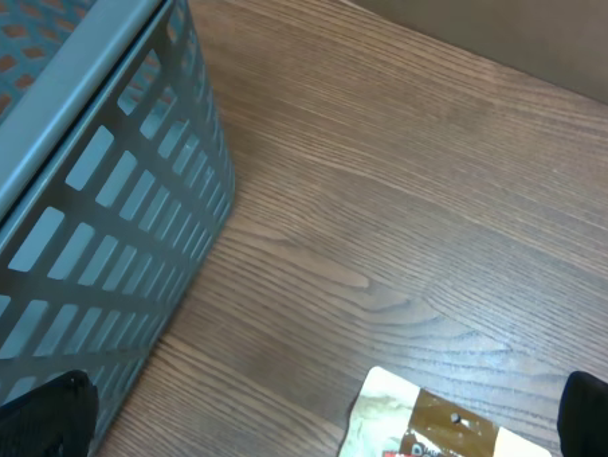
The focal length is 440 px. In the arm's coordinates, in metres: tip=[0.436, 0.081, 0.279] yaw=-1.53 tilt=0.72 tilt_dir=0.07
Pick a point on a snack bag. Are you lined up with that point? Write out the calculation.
Snack bag: pixel (406, 422)
Spot straight below the gripper: (328, 372)
Error right in the picture ≈ 0.062 m
Error up in the picture ≈ -0.039 m
Picture right, in the arm's axes = (cos(yaw), sin(yaw)) = (cos(-1.53), sin(-1.53)) = (0.041, -0.999)
Picture up, in the arm's axes = (-sin(yaw), cos(yaw)) = (0.999, 0.041)
Move = error right * picture right + error up * picture up = 0.062 * (0.041, -0.999) + (-0.039) * (0.999, 0.041) = (-0.036, -0.064) m
New position = tip + move = (0.436, 0.081) + (-0.036, -0.064) = (0.400, 0.017) m
Distance to move = sqrt((-0.036)^2 + (-0.064)^2) = 0.073 m
Lined up (within 0.02 m)? 0.073 >= 0.02, so no
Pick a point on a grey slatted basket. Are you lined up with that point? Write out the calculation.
Grey slatted basket: pixel (57, 247)
Spot straight below the gripper: (328, 372)
Error right in the picture ≈ -0.108 m
Error up in the picture ≈ 0.050 m
Picture right, in the arm's axes = (cos(yaw), sin(yaw)) = (cos(-1.53), sin(-1.53)) = (0.041, -0.999)
Picture up, in the arm's axes = (-sin(yaw), cos(yaw)) = (0.999, 0.041)
Move = error right * picture right + error up * picture up = -0.108 * (0.041, -0.999) + 0.050 * (0.999, 0.041) = (0.046, 0.110) m
New position = tip + move = (0.436, 0.081) + (0.046, 0.110) = (0.482, 0.191) m
Distance to move = sqrt(0.046^2 + 0.110^2) = 0.119 m
Lined up (within 0.02 m)? 0.119 >= 0.02, so no
